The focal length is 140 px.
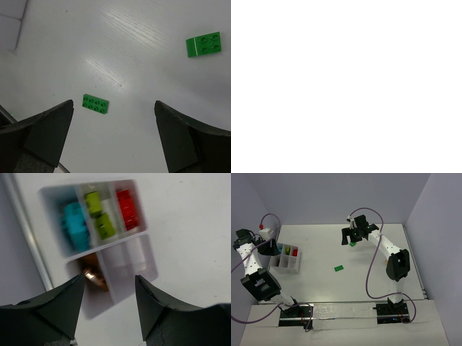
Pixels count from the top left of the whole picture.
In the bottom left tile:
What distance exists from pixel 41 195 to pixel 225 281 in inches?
18.15

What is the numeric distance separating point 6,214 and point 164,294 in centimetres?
34.9

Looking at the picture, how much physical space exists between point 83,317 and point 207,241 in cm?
36.6

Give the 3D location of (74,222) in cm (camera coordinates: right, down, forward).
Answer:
(-6.2, -5.7, 21.5)

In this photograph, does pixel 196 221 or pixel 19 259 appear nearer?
pixel 19 259

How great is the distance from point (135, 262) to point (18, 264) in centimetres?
25.3

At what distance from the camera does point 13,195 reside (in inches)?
11.95

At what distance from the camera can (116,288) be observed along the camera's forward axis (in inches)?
11.10

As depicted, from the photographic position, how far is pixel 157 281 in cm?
35.6

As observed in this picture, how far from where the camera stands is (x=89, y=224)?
0.207 meters

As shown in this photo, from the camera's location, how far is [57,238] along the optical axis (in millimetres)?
185

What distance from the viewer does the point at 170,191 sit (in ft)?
1.051

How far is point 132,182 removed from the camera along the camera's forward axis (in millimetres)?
246

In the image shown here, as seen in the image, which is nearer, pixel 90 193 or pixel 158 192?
pixel 90 193

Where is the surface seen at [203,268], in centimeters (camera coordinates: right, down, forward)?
(23.0, 2.2, 36.4)

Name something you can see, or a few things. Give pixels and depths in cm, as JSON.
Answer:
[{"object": "six-cell box", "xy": [135, 255], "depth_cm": 33.4}, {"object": "blue brick", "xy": [75, 227], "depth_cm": 21.3}, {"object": "red brick", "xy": [128, 207], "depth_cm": 26.8}, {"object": "orange brick", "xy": [94, 275], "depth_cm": 27.9}]

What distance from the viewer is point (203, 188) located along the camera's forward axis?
32.7cm

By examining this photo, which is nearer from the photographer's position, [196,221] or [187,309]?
[187,309]
